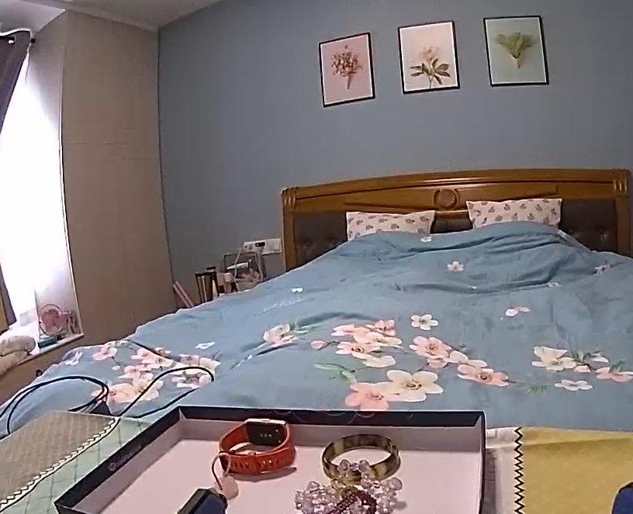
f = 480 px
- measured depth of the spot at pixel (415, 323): 1.00 meters
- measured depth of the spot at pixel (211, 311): 1.50 meters
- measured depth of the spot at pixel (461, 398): 0.61 meters
